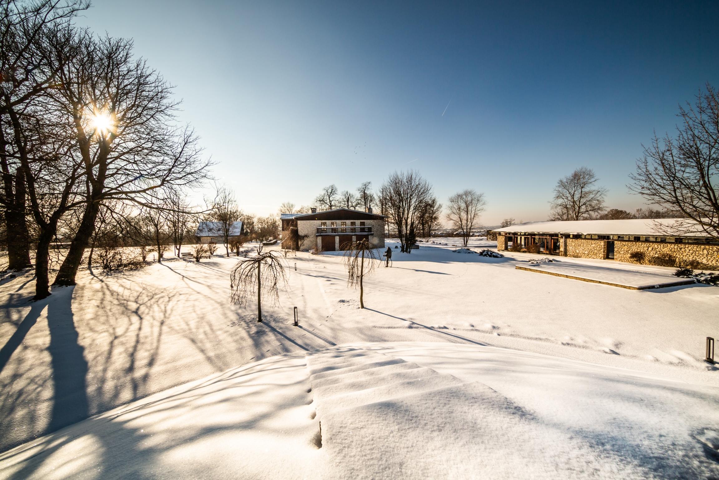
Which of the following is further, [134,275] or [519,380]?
[134,275]

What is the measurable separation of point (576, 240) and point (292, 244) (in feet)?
108

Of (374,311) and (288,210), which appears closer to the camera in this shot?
(374,311)

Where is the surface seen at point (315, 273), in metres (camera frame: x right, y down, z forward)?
(-3.20, 2.44, 17.52)

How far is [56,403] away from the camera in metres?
4.26

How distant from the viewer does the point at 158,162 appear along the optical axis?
920cm

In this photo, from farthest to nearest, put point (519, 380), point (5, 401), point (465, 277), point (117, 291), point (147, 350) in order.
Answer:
point (465, 277), point (117, 291), point (147, 350), point (5, 401), point (519, 380)

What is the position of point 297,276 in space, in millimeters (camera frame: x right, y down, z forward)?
(-4284, 2515, 16469)

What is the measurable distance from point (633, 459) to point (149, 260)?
35.1 meters

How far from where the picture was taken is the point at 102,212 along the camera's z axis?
8.69 metres

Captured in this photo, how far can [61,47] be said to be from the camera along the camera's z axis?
7.48m

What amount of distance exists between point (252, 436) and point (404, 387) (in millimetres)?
1584

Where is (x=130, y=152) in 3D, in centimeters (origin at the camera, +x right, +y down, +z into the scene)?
(-893, -340, 927)

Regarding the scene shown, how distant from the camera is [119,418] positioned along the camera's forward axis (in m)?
3.35

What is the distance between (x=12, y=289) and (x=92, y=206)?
6.79 metres

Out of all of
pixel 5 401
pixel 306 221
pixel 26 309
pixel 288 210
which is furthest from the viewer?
pixel 288 210

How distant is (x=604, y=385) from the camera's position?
283 cm

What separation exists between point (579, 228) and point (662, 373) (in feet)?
88.0

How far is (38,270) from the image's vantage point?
8.95 m

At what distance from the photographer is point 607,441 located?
1.80 meters

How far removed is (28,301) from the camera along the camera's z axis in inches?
347

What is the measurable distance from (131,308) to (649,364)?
630 inches
